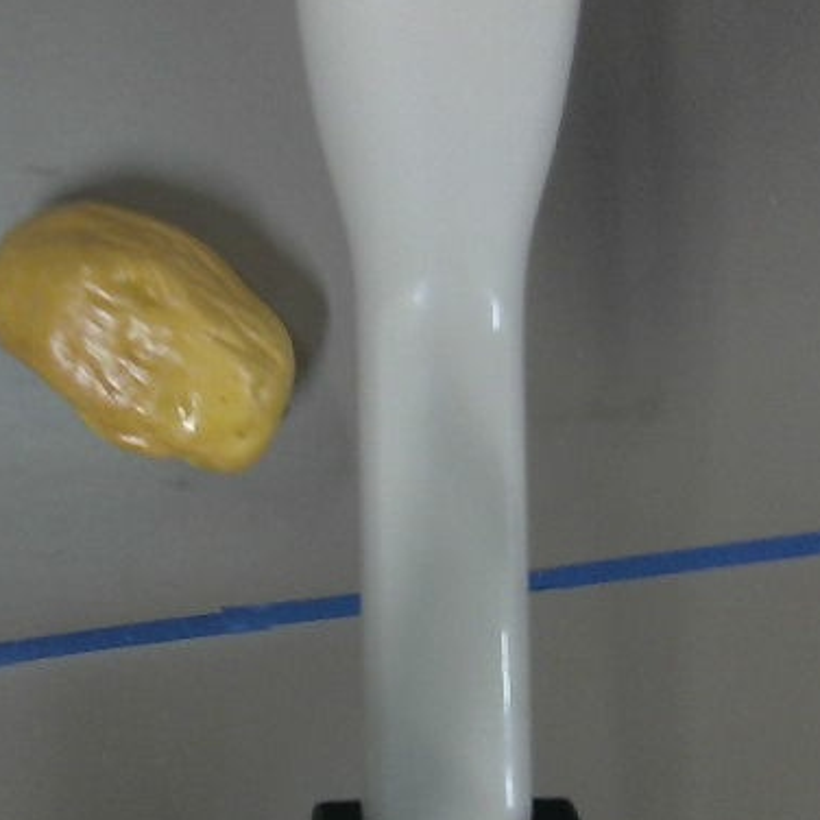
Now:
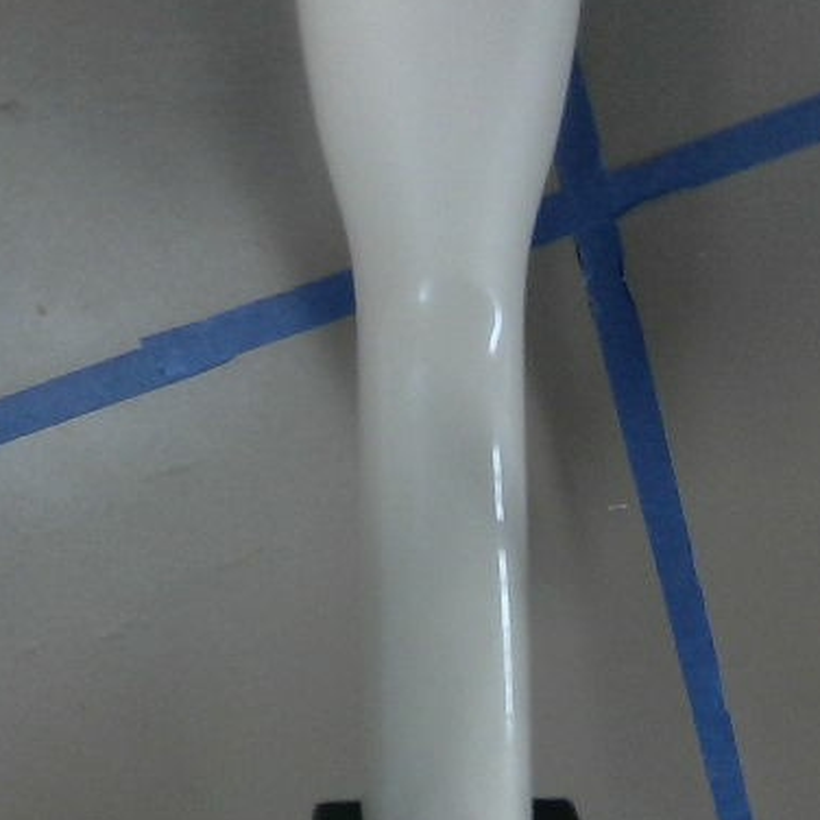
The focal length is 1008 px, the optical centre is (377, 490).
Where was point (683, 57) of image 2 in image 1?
[568, 524]
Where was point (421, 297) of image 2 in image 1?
moved
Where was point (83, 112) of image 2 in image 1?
[223, 495]
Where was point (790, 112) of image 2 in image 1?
[625, 560]
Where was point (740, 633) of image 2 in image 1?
out of view
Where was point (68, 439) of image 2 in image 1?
[165, 655]
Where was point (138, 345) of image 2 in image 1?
[221, 614]
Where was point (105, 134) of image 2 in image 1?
[232, 507]
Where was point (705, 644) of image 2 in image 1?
out of view
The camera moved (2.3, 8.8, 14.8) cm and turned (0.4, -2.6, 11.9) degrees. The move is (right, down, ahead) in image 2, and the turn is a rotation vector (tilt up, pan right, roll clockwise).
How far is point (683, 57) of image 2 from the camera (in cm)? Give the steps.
In image 1: (568, 524)
Lens distortion: small
Without the rotation = (568, 524) rotated by (-0.4, 2.6, -11.9) degrees = (619, 486)
Shift in y = 486 − 57 = 429 px
Pixels from centre = 486 − 490 = -4 px
Depth = (focal length × move down − pixels from centre × move ahead) / shift = (1008 × 8.8 − (-4) × 14.8) / 429 = (8870.4 − (-59.2)) / 429 = 8929.6 / 429 = 20.8 cm
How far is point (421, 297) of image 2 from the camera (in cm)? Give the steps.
In image 1: it moved, so can't triangulate
Depth by eye ≈ 13.9 cm
